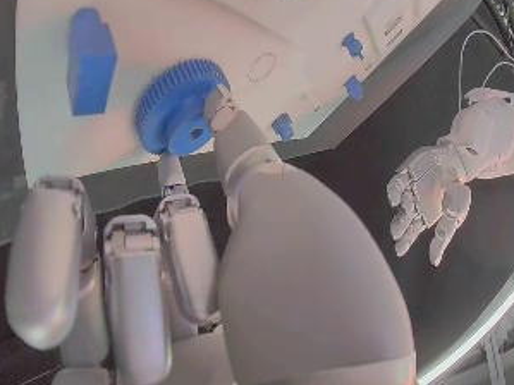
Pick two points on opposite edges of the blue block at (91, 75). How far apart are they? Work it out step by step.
Physical size ~ 3.1 cm
Edge pixels: (91, 9), (91, 114)
Apparent size = 114 - 9 = 105 px
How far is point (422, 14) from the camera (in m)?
0.218
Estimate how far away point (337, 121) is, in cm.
45.7
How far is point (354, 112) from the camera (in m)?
0.481
